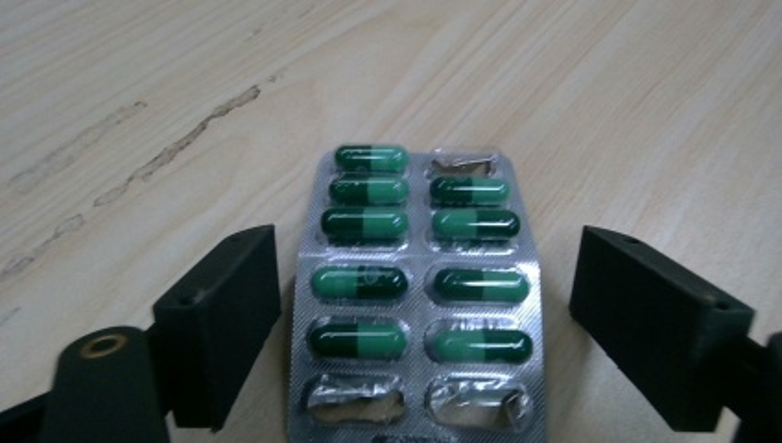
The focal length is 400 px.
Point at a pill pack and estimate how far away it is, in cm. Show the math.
Position in the image: (415, 336)
Endpoints: (296, 293), (539, 293)
Span in pixels = 539 - 296 = 243 px
Actual span ≈ 5.6 cm
Distance from the camera = focal length · actual span / span in pixels = 400 · 5.6 / 243 = 9.2 cm
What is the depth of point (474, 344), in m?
0.085
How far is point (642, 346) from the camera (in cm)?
6.9
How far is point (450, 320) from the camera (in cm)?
8.9
